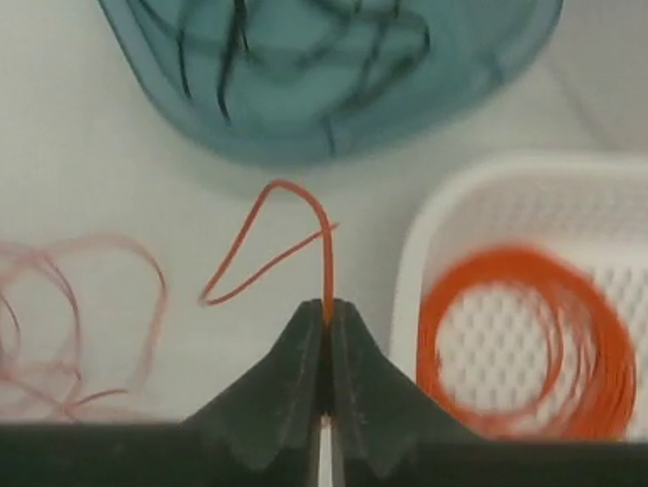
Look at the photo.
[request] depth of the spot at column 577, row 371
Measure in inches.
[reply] 15.2 inches.
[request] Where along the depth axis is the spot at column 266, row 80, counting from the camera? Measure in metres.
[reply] 0.426 metres.
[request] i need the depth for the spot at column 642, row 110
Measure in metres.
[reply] 0.375 metres.
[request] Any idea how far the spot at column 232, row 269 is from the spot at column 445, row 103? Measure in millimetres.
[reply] 154 millimetres.
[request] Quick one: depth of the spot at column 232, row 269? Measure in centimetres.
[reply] 39.1 centimetres.
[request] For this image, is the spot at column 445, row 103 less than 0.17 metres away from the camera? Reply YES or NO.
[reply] NO.
